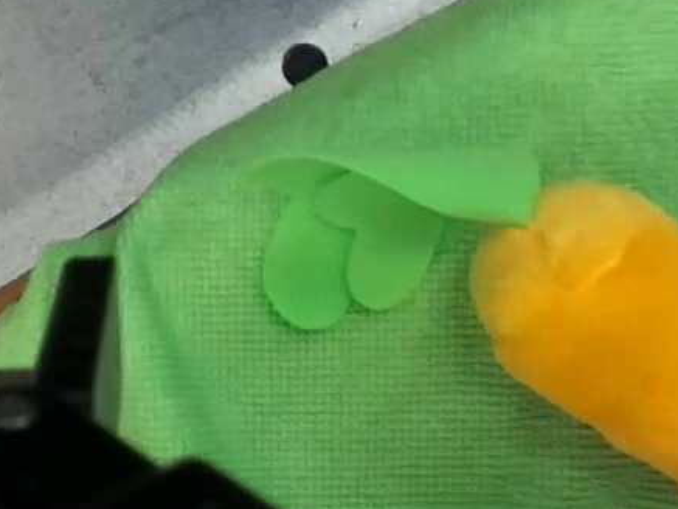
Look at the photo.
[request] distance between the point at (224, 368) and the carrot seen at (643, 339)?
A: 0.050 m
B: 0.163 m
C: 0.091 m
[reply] C
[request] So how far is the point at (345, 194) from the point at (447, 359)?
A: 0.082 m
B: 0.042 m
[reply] B
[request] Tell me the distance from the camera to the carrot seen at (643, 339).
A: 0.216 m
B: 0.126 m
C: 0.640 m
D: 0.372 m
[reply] A
